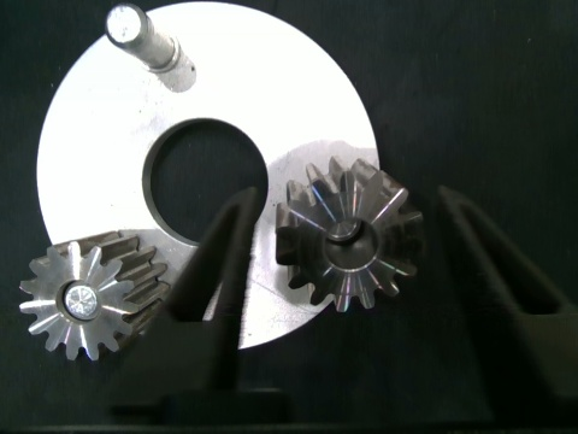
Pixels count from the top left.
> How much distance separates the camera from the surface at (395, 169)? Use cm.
About 15.5 cm.
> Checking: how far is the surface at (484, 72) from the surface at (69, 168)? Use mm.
About 170 mm.
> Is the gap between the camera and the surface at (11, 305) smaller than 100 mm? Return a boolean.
False
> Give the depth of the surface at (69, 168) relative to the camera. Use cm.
About 16.3 cm.
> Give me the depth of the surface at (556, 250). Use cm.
About 15.2 cm.
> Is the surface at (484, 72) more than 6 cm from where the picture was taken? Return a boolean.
True
